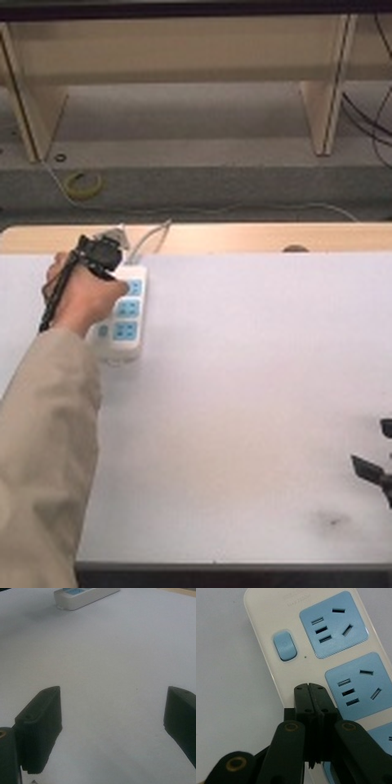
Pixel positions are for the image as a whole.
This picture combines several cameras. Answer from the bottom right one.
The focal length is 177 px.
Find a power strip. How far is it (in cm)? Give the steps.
Location: (332, 649)
Edge pixels: (280, 696), (383, 649)
Apparent size = √((383 − 280)² + (696 − 649)²) = 113 px
Actual size ≈ 6.9 cm
Distance = focal length × actual size ÷ apparent size = 177 × 6.9 ÷ 113 = 10.8 cm
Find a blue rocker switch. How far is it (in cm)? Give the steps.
Location: (284, 646)
Edge pixels: (279, 632), (290, 659)
Apparent size = √((290 − 279)² + (659 − 632)²) = 29 px
Actual size ≈ 1.8 cm
Distance = focal length × actual size ÷ apparent size = 177 × 1.8 ÷ 29 = 11.0 cm
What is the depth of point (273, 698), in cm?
14.3
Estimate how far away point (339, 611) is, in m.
0.109
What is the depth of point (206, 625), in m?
0.155
